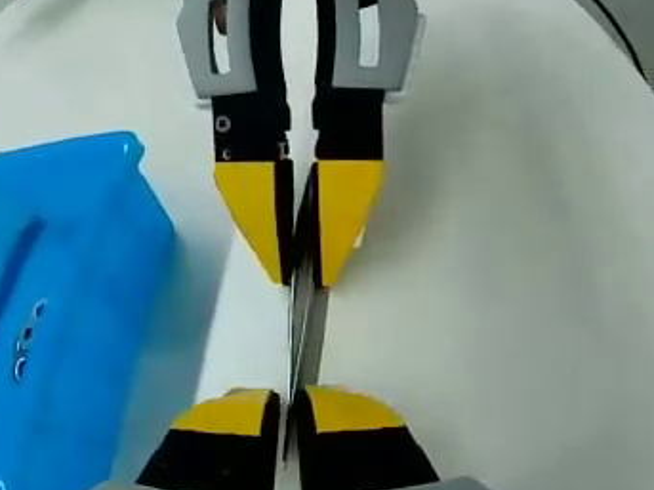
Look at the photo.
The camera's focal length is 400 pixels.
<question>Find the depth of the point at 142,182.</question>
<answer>Looks like 142 millimetres.</answer>
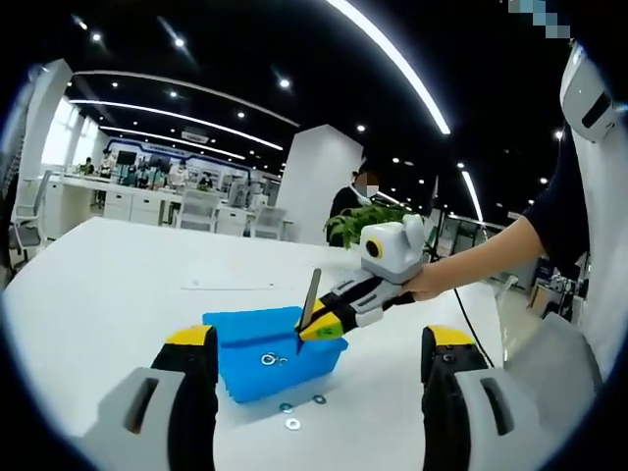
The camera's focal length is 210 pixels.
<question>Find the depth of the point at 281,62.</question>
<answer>Looks like 2042 millimetres.</answer>
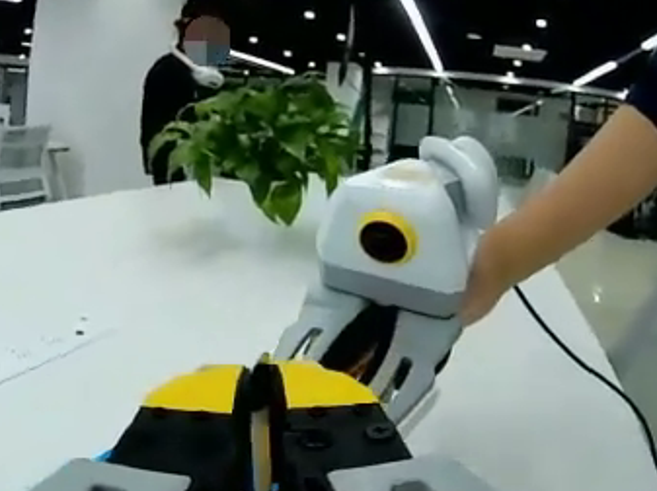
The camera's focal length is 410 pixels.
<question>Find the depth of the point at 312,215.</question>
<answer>Looks like 1096 millimetres.</answer>
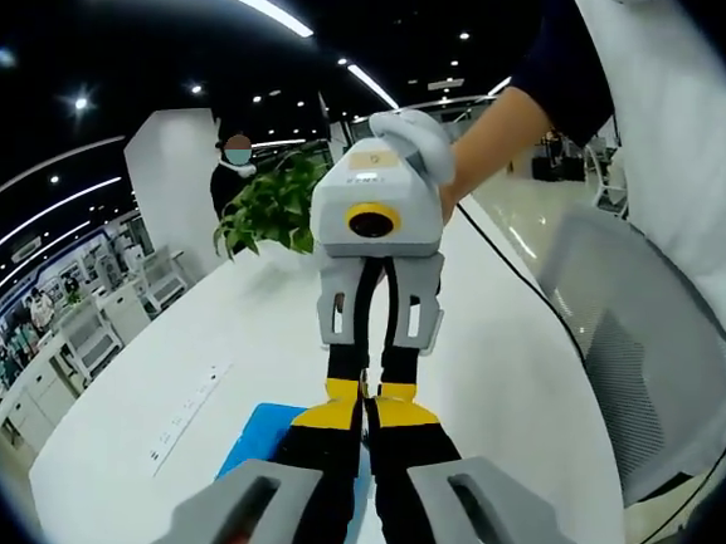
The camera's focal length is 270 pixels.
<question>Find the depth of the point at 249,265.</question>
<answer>Looks like 1026 millimetres.</answer>
